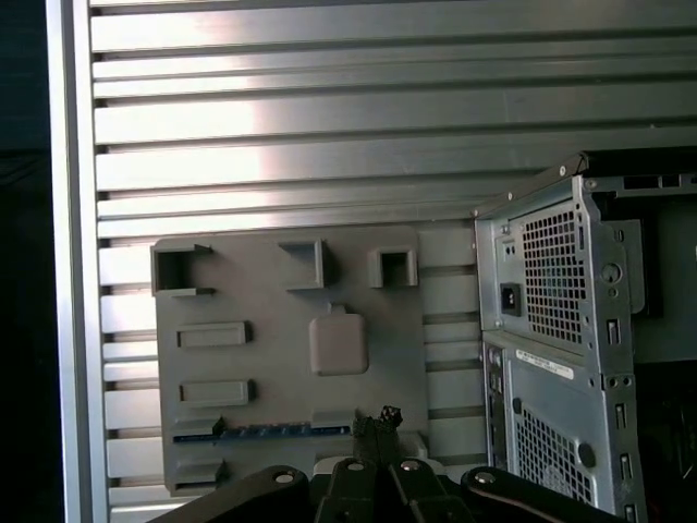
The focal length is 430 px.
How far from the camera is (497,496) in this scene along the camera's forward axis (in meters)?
0.103

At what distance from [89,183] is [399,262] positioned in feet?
0.879

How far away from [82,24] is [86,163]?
12.2cm

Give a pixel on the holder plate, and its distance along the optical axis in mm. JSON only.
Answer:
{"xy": [261, 300], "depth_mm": 354}

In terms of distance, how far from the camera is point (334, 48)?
0.369m

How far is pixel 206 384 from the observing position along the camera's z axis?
13.47 inches

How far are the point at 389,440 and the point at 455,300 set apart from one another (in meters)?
0.234

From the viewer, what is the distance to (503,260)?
33.7 centimetres

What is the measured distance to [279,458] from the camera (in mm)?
349

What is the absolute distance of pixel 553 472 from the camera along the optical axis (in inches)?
9.56

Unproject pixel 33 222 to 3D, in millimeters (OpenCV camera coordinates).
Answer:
(-860, -122, 1170)

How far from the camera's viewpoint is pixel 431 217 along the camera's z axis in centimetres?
36.6

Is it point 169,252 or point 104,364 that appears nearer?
point 169,252

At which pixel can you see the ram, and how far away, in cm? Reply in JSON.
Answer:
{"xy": [261, 433], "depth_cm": 33.8}

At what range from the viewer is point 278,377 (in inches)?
13.86

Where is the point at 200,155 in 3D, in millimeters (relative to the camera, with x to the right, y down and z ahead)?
(-124, -95, 364)

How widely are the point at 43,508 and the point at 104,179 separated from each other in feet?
3.990

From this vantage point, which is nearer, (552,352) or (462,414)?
(552,352)
